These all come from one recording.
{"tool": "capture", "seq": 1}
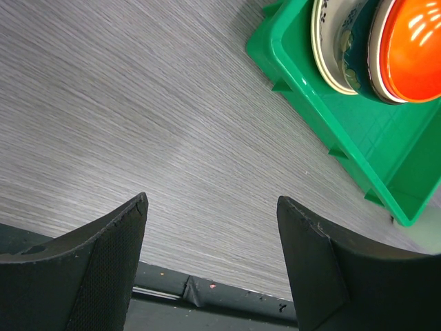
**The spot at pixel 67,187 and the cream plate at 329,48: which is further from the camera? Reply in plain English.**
Looks like the cream plate at 329,48.

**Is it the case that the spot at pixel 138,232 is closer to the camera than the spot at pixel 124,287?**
No

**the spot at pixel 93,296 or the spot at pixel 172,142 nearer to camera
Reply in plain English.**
The spot at pixel 93,296 is closest.

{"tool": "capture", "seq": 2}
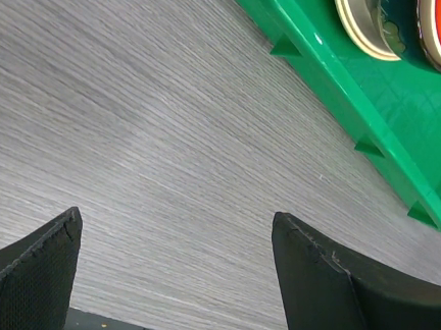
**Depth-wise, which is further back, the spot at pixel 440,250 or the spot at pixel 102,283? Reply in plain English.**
I'd go with the spot at pixel 440,250.

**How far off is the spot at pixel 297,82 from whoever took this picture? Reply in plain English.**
It's roughly 12.1 inches from the lens.

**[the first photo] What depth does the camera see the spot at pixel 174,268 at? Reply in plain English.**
11.7 inches or so.

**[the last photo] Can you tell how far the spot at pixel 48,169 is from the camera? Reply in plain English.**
Around 9.1 inches.

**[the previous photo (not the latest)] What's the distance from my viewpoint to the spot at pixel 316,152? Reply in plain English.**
About 13.7 inches.

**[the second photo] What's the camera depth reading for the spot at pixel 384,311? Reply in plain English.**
The depth is 2.8 inches.

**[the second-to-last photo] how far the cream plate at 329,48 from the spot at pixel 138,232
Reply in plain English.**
Close to 10.1 inches.

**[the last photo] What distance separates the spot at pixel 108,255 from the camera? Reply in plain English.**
About 10.5 inches.

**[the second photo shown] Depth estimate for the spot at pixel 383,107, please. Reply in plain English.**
It's roughly 14.3 inches from the lens.

